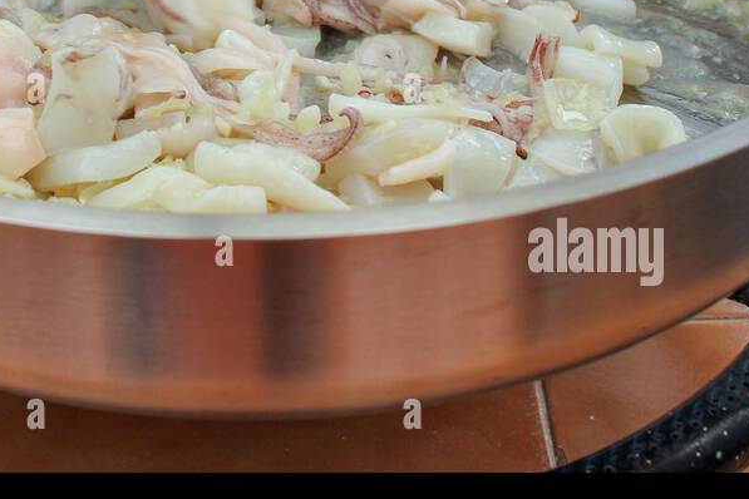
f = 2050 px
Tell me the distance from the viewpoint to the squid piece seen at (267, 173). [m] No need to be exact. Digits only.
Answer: 0.66
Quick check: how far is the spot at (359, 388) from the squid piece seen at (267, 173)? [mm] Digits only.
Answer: 97
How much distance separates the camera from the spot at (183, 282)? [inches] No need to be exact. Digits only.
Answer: 22
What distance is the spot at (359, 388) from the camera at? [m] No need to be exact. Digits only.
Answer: 0.58
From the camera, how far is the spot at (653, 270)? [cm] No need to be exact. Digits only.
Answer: 59
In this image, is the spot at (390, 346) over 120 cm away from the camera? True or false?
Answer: false
